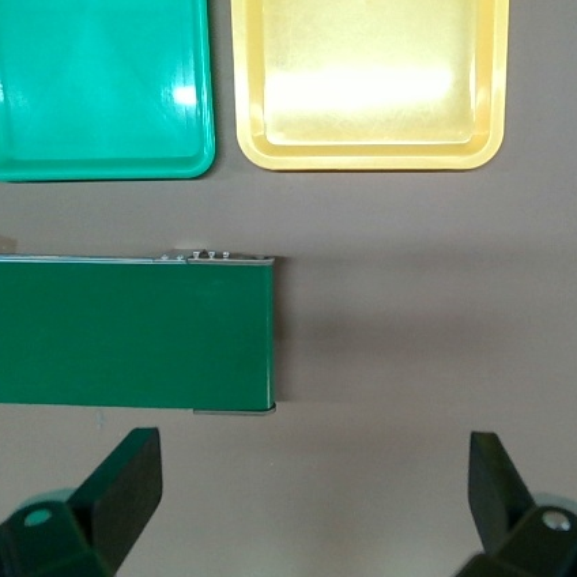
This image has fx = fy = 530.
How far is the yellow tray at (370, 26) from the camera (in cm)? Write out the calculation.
Actual span ≈ 26.1 cm
Opposite edges: (234, 46), (505, 46)
Apparent span = 505 - 234 = 271 px
Distance = focal length × actual span / apparent span = 530 × 26.1 / 271 = 51.0 cm
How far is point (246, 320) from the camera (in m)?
0.514
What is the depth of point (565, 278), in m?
0.566
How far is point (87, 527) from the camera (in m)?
0.112
